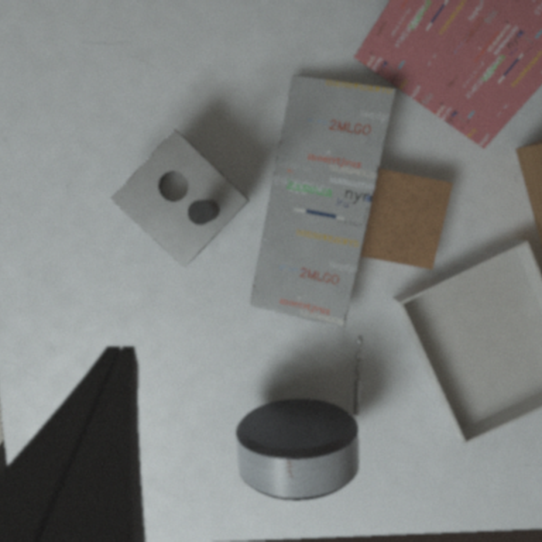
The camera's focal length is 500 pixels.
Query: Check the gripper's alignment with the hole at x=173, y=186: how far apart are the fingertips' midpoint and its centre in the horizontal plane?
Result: 51 mm.
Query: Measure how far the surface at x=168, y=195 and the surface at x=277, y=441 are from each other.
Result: 177 mm.
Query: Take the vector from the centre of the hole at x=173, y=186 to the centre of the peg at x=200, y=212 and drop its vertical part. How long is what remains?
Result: 27 mm.
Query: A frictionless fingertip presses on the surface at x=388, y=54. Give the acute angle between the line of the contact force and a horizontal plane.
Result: 64 deg.
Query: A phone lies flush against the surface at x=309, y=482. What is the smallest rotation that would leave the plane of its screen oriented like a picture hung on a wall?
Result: 85 deg.
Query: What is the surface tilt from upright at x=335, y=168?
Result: 75 deg.
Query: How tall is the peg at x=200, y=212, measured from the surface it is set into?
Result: 51 mm.
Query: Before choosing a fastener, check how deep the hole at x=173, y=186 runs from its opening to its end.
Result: 14 mm.
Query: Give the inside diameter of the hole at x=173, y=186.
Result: 20 mm.
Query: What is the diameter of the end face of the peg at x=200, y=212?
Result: 14 mm.
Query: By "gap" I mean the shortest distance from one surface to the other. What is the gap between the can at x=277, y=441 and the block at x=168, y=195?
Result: 116 mm.
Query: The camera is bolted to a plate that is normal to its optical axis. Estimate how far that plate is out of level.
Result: 9 deg.
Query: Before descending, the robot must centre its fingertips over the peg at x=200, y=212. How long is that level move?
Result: 33 mm.
